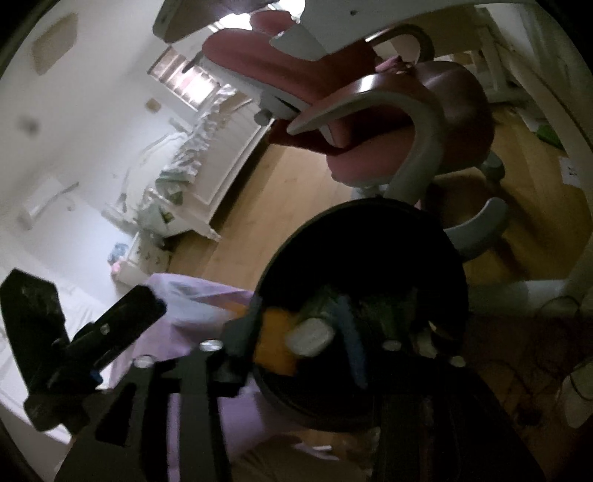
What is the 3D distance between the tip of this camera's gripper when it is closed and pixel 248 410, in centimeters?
20.3

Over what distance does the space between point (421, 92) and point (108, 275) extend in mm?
3257

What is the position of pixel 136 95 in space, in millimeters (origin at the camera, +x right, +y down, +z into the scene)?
(-2814, -2639, 2563)

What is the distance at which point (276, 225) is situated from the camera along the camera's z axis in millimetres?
1322

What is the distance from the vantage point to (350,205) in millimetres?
301

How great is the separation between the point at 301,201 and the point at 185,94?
3.667 metres

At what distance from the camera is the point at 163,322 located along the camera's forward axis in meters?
0.262

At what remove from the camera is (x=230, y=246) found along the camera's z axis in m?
1.591

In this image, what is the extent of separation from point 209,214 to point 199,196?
0.564 feet

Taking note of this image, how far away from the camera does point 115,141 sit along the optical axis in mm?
2493

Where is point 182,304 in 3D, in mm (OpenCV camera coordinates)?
(-174, 87, 308)

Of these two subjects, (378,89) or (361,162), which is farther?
(361,162)

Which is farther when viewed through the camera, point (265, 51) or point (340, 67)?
point (340, 67)

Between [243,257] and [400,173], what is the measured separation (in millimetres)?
1197

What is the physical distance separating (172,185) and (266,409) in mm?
1696

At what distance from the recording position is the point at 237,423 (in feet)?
0.669

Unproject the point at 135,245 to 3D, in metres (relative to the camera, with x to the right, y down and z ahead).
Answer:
(-2.044, -0.024, 2.361)

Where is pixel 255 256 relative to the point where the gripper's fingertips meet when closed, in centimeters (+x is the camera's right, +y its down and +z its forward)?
(-24.9, 1.5, 118.6)

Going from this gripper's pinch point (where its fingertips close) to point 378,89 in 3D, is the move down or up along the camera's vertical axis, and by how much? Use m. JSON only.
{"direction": "up", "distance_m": 0.213}

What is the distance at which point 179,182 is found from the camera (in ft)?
5.012

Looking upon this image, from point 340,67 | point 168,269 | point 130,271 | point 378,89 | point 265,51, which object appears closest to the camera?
point 378,89

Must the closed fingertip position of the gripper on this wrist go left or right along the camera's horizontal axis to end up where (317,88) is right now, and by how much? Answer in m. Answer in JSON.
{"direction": "right", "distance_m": 0.031}

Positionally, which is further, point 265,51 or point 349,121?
point 349,121

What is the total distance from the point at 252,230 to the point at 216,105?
125.0cm

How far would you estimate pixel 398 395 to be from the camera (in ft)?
0.179

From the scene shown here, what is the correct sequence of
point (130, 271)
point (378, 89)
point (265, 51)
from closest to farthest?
point (378, 89), point (265, 51), point (130, 271)

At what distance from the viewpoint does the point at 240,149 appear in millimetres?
1918
